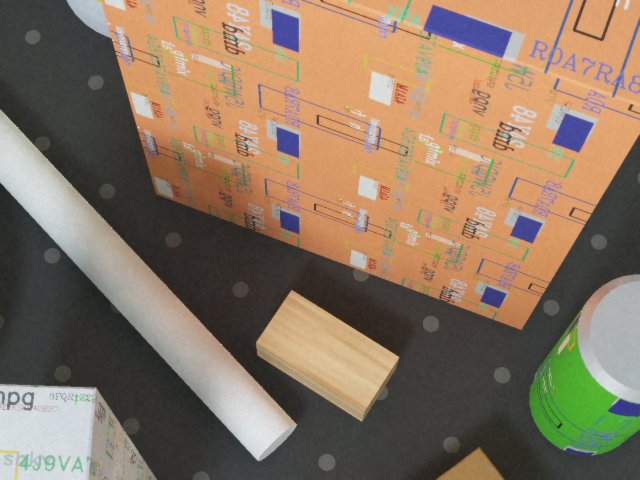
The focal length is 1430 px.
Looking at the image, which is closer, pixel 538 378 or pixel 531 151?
pixel 531 151

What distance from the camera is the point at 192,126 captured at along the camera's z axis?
0.608 metres

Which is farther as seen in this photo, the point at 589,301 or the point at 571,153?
the point at 589,301

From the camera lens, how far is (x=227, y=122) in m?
0.587

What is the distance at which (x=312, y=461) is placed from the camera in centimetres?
68.1

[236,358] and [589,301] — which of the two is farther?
[236,358]

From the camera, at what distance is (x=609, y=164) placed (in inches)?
19.17

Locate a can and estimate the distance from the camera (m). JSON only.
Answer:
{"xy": [593, 374], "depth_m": 0.563}

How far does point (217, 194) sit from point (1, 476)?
0.248 meters

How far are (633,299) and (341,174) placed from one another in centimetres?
12.9

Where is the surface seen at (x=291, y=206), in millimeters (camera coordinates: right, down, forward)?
(-13, -15, 658)

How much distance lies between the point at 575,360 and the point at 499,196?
78 mm

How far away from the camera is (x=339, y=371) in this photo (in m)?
0.669

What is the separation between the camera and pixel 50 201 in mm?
693

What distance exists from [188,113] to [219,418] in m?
0.158

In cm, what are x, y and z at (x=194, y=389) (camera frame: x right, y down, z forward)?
(-5.9, 7.1, 67.5)

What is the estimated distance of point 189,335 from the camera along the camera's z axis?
2.209ft

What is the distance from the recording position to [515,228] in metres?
0.576
